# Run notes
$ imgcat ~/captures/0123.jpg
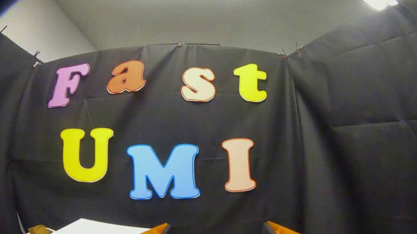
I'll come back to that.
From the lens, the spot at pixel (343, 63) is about 689 mm away.
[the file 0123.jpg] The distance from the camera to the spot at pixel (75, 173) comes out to 745 mm.
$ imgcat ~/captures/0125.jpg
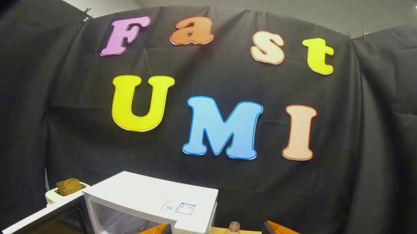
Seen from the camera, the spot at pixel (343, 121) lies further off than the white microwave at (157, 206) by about 353 mm.
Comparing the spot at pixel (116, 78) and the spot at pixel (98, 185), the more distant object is the spot at pixel (116, 78).
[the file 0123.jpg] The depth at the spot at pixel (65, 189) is 707 mm.
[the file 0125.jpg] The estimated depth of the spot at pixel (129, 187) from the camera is 537 mm.
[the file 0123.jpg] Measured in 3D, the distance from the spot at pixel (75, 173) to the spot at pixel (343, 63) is 1503 mm.
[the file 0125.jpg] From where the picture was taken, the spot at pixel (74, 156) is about 822 mm away.
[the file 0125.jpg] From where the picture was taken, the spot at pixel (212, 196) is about 544 mm away.
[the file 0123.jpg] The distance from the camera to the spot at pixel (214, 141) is 906 mm.
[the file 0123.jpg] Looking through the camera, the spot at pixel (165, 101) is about 951 mm away.
